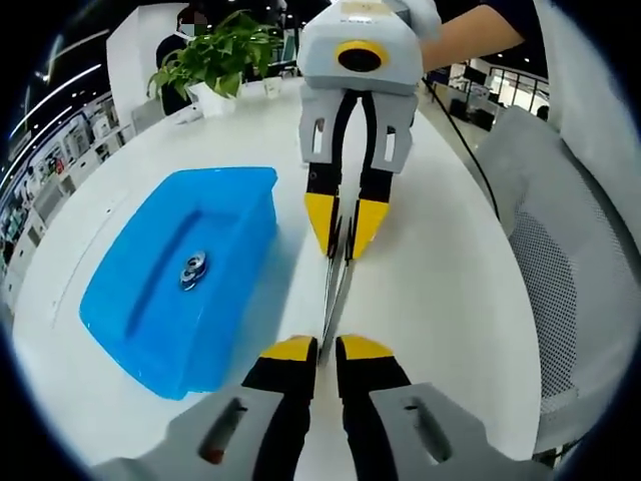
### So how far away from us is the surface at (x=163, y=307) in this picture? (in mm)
In this image, the depth of the surface at (x=163, y=307) is roughly 128mm.

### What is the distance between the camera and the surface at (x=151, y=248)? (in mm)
The image puts the surface at (x=151, y=248) at a depth of 148mm.

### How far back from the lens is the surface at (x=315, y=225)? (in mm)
As far as I can tell, the surface at (x=315, y=225) is 151mm from the camera.

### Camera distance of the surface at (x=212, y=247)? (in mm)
From where the picture was taken, the surface at (x=212, y=247) is about 170mm away.

